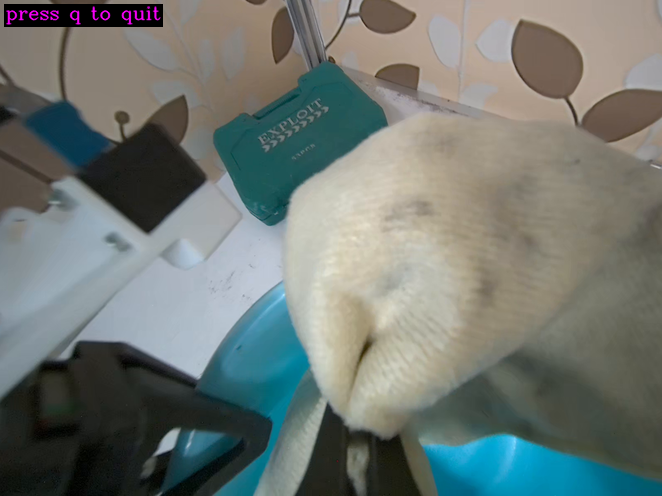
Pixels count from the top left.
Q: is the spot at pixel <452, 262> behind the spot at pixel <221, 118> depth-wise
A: no
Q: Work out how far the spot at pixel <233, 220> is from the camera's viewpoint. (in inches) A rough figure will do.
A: 5 in
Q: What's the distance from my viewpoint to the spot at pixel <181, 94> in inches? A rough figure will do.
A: 18 in
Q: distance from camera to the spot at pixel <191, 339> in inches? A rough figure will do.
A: 16 in
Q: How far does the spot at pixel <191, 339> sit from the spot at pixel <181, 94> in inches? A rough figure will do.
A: 14 in
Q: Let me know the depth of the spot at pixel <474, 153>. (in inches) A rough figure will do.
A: 3 in
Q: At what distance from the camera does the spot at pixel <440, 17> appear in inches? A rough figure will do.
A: 15 in
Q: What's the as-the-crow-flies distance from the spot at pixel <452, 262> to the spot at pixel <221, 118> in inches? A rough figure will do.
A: 22 in
